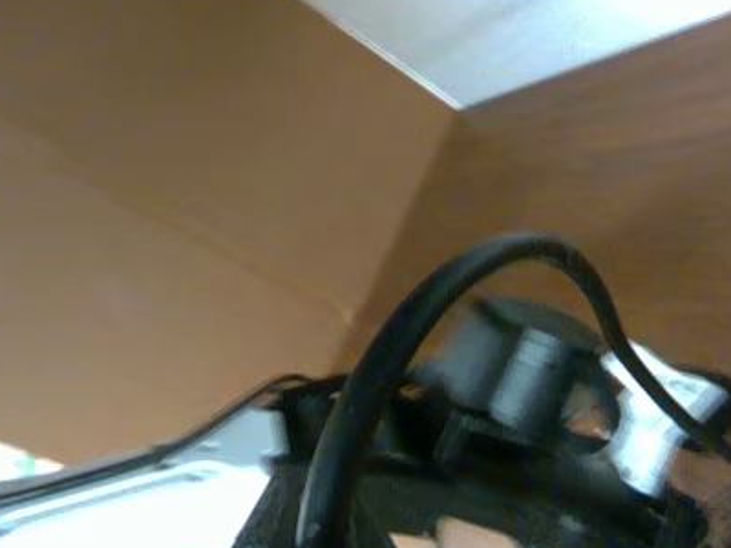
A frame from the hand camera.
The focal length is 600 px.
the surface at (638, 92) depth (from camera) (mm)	695
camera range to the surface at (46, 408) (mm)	827
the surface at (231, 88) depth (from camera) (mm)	911
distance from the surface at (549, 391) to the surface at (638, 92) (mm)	530
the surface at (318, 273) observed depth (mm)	988
